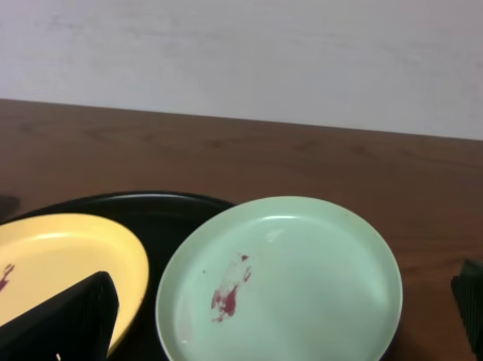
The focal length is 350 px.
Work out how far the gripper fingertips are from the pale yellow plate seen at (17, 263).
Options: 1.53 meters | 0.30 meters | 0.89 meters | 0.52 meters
0.30 meters
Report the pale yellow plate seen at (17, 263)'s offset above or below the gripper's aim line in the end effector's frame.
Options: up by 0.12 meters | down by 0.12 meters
down by 0.12 meters
